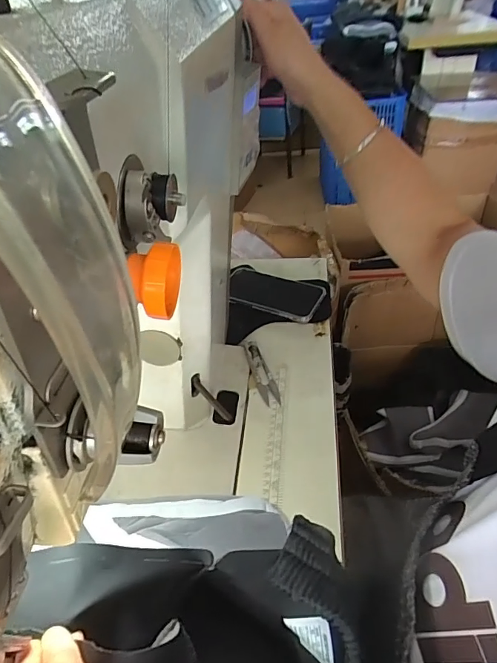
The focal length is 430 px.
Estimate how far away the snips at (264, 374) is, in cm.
59.2
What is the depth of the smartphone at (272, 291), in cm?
70.0
